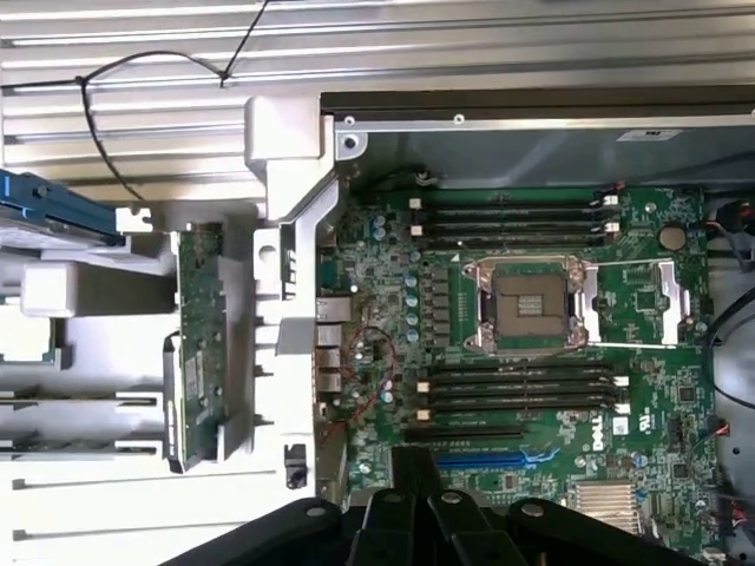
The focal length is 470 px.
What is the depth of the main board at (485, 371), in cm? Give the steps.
Physical size ≈ 28.7 cm
Edge pixels: (329, 371), (700, 371)
Size in the image = 700 - 329 = 371 px
Depth = focal length × physical size / size in the image = 470 × 28.7 / 371 = 36.4 cm
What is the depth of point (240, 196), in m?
0.38
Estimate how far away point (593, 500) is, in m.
0.35
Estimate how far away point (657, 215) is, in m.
0.36
